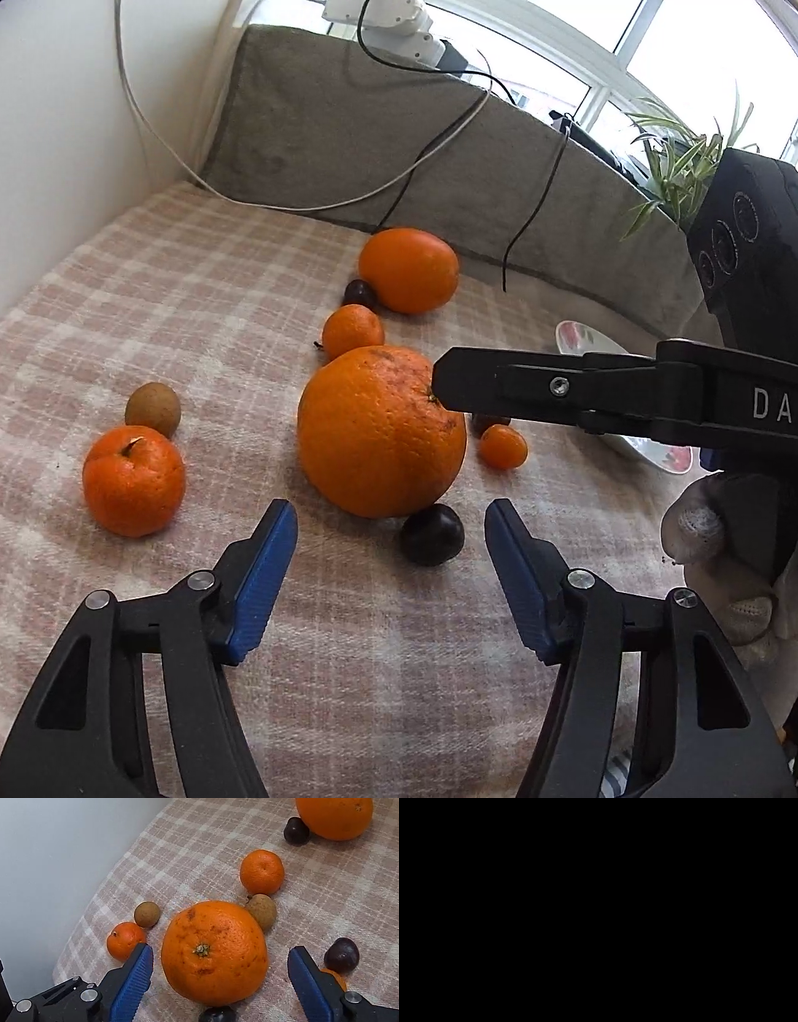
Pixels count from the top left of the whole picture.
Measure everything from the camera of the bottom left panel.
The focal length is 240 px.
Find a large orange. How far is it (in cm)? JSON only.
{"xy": [214, 952], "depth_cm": 13.4}
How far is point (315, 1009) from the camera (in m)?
0.07
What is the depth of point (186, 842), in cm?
29.3
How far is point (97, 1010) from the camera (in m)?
0.07
